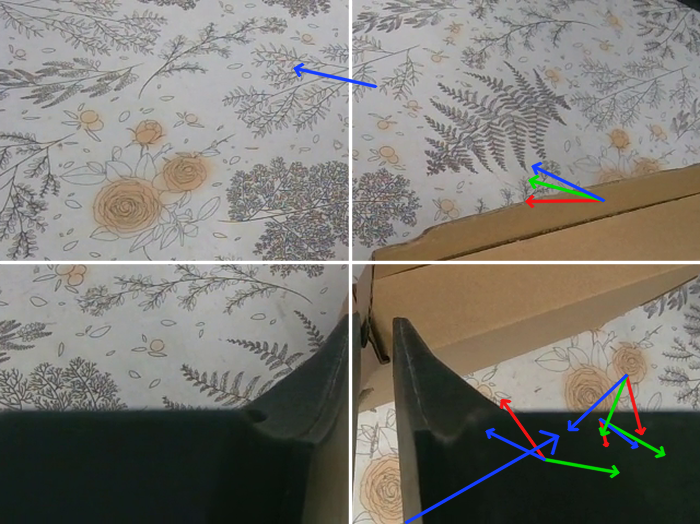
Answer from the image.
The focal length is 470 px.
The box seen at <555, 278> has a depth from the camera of 6.9 in.
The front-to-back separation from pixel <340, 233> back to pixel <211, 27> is 1.9 in.
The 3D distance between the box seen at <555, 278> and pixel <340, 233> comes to 6.7 in.
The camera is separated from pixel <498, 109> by 15.0 in.
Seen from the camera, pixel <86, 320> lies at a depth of 11.0 in.
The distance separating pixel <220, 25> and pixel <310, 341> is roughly 10.1 in.
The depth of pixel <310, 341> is 11.5 in.
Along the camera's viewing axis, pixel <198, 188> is 12.5 in out.
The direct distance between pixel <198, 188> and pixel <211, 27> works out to 5.6 in.
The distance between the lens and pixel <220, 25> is 14.6 in.
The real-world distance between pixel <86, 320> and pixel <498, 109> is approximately 13.1 in.
